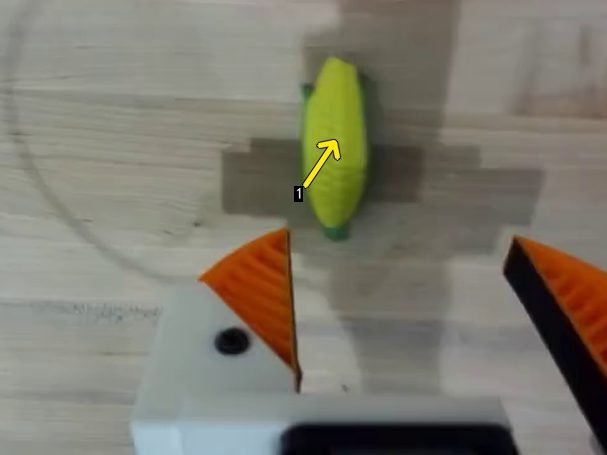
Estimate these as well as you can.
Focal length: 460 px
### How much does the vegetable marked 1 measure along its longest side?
3.7in.

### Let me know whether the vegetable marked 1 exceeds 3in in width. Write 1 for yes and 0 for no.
0

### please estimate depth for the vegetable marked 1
9.0in.

